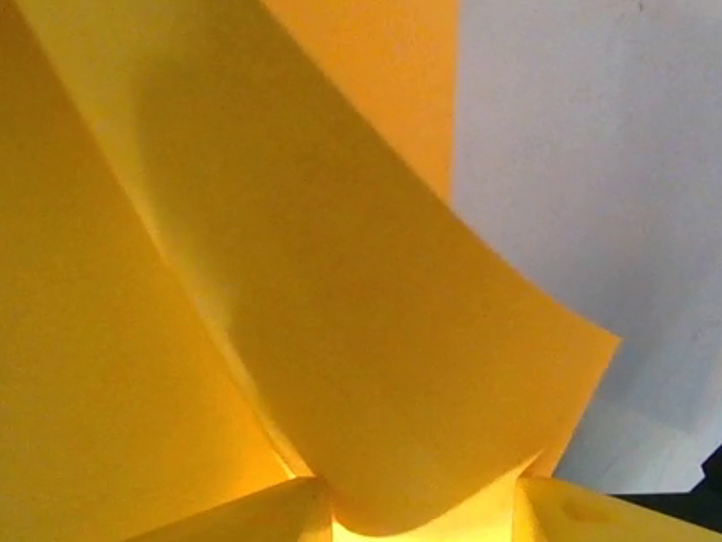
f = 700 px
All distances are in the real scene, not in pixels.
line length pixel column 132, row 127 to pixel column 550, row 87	8.0 cm
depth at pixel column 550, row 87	12.9 cm
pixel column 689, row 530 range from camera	7.2 cm
